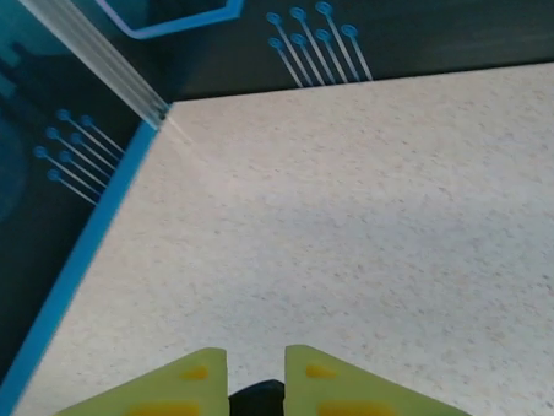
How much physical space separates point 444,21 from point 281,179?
0.269 m

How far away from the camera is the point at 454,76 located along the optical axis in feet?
1.946

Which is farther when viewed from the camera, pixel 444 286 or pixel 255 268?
pixel 255 268

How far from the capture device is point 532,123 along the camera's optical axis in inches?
20.21

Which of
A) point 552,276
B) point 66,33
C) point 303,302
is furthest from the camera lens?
point 66,33

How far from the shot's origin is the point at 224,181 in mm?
691

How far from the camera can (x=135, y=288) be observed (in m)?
0.662

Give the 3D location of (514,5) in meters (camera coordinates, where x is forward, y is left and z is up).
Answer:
(0.498, -0.244, 0.209)

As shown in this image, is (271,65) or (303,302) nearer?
(303,302)

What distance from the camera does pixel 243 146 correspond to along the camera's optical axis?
0.711 meters

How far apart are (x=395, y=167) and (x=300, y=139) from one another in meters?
0.150

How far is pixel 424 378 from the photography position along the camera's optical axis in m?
0.434

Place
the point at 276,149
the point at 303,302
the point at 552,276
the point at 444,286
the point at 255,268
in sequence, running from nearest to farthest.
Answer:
the point at 552,276, the point at 444,286, the point at 303,302, the point at 255,268, the point at 276,149

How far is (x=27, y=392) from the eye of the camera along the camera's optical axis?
65.5cm

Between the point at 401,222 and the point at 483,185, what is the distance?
90 millimetres

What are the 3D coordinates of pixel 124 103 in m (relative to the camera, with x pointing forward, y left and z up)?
(0.860, 0.280, 0.191)

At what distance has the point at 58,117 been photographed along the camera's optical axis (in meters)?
0.754

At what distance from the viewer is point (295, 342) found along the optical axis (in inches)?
20.02

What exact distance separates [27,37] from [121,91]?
17.9 cm

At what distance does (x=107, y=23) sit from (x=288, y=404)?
31.20 inches

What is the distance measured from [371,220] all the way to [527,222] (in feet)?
0.500

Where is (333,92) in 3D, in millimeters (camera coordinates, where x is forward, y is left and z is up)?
(680, -80, 163)

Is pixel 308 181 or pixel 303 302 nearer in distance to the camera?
pixel 303 302
